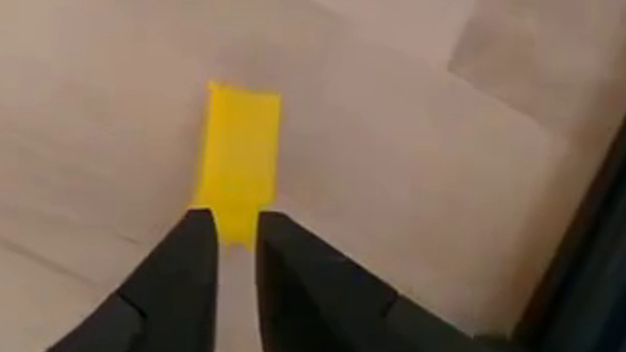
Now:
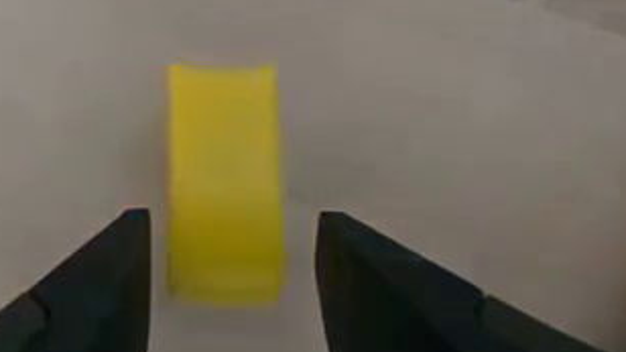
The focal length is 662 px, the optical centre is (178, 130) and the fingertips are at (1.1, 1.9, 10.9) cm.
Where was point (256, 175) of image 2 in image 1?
[260, 167]
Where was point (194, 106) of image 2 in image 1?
[223, 114]
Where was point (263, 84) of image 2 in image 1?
[271, 105]
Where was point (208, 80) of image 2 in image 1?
[234, 97]
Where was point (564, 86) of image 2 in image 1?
[471, 135]
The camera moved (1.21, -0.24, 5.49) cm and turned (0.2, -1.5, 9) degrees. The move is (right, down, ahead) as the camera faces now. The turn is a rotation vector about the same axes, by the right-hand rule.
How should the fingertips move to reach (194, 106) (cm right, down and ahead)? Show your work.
In image 1: (223, 114)
Lens distortion: small
With the camera's turn undone = (223, 114) rotated by (-0.2, 1.5, -9) degrees = (237, 108)
Parallax in x = 237 - 194 = 43 px
Pixels from centre = 237 - 178 = 59 px
Depth = (focal length × move right - pixels from centre × move ahead) / parallax = (662 × 1.21 - 59 × 5.49) / 43 = (801.02 - 323.91) / 43 = 477.11 / 43 = 11.1 cm
Right of the camera = (x - centre x) × depth / focal length = (194 - 178) × 11.1 / 662 = 0.3 cm
Down from the camera = (y - centre y) × depth / focal length = (106 - 130) × 11.1 / 662 = -0.4 cm
Offset = (right, down, depth) - fingertips = (0.3, -0.4, 11.1) - (1.1, 1.9, 10.9) = (-0.8, -2.3, 0.2) cm
Between the fingers? no
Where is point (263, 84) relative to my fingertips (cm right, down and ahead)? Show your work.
In image 1: (271, 105)
Lens distortion: small, but the shift is too small to rely on once the turn is undone
Estimated depth ≈ 10.4 cm
Right of the camera = (x - centre x) × depth / focal length = (263 - 178) × 10.4 / 662 = 1.3 cm
Down from the camera = (y - centre y) × depth / focal length = (84 - 130) × 10.4 / 662 = -0.7 cm
Offset = (right, down, depth) - fingertips = (1.3, -0.7, 10.4) - (1.1, 1.9, 10.9) = (0.2, -2.6, -0.5) cm
Between the fingers? no
